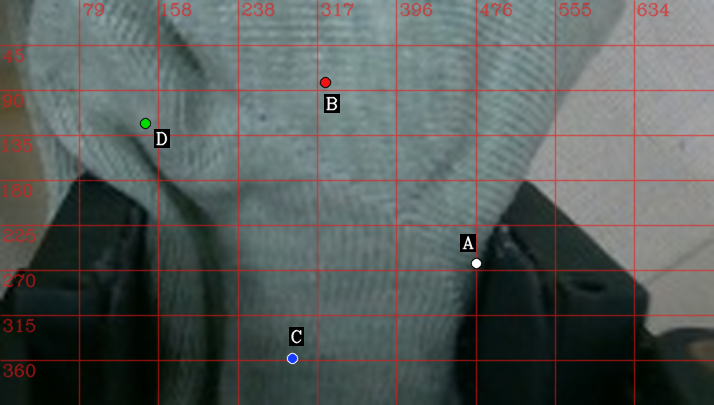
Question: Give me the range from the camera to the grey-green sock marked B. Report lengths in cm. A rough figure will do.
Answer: 8

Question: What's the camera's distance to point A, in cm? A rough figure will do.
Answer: 9

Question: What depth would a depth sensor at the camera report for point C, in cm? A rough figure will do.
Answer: 9

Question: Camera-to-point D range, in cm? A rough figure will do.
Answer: 8

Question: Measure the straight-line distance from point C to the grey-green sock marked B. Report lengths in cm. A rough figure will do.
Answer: 3

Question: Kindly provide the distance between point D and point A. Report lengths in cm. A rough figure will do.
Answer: 4

